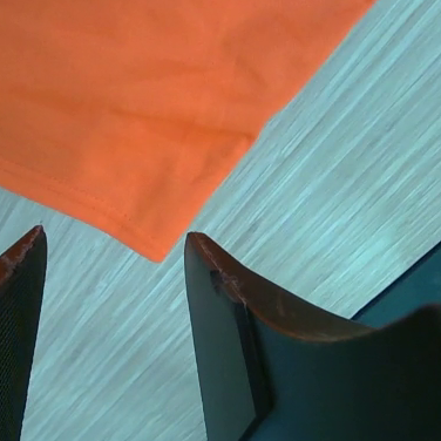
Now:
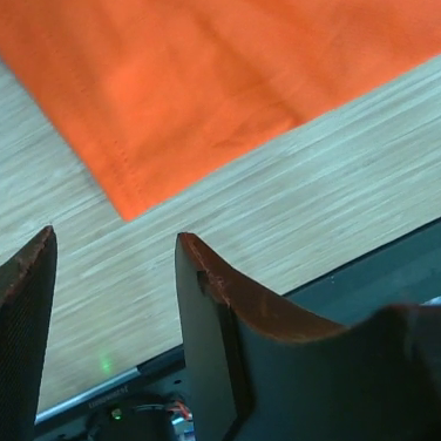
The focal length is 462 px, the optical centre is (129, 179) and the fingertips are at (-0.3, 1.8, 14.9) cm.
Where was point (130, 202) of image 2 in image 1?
[150, 248]
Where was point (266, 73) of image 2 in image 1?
[188, 118]
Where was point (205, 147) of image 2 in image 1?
[185, 186]
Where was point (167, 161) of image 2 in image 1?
[160, 208]
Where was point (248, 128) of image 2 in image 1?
[213, 158]
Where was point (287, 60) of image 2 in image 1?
[199, 100]
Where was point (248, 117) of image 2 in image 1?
[207, 151]
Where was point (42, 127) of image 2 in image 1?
[65, 217]
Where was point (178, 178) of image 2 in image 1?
[179, 217]
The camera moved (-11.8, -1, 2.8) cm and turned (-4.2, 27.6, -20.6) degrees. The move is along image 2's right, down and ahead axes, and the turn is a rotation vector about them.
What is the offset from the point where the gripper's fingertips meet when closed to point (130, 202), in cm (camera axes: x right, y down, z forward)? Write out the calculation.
In image 1: (150, 248)
Lens distortion: small
With the camera's turn undone = (150, 248) rotated by (4.2, -27.6, 20.6) degrees = (-104, 180)
Disparity in x = -104 − 130 = -234 px
Pixels from centre = -104 − 129 = -233 px
Depth = (focal length × move right − pixels from centre × move ahead) ÷ disparity = (462 × (-11.8) − (-233) × 2.8) ÷ (-234) = (-5451.6 − (-652.4)) ÷ (-234) = -4799.2 ÷ (-234) = 20.5 cm
Right of the camera = (x − centre x) × depth ÷ focal length = (130 − 129) × 20.5 ÷ 462 = 0.0 cm
Down from the camera = (y − centre y) × depth ÷ focal length = (202 − 179) × 20.5 ÷ 462 = 1.0 cm
From the fingertips = (right, down, depth) − fingertips = (0.0, 1.0, 20.5) − (-0.3, 1.8, 14.9) = (0.3, -0.8, 5.6) cm
Between the fingers? no
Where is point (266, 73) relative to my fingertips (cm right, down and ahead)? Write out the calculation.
In image 1: (188, 118)
Lens distortion: small
With the camera's turn undone = (188, 118) rotated by (4.2, -27.6, 20.6) degrees = (-12, 64)
Disparity in x = -12 − 266 = -278 px
Pixels from centre = -12 − 129 = -141 px
Depth = (focal length × move right − pixels from centre × move ahead) ÷ disparity = (462 × (-11.8) − (-141) × 2.8) ÷ (-278) = (-5451.6 − (-394.8)) ÷ (-278) = -5056.8 ÷ (-278) = 18.2 cm
Right of the camera = (x − centre x) × depth ÷ focal length = (266 − 129) × 18.2 ÷ 462 = 5.4 cm
Down from the camera = (y − centre y) × depth ÷ focal length = (73 − 179) × 18.2 ÷ 462 = -4.2 cm
From the fingertips = (right, down, depth) − fingertips = (5.4, -4.2, 18.2) − (-0.3, 1.8, 14.9) = (5.7, -6.0, 3.3) cm
Between the fingers? no
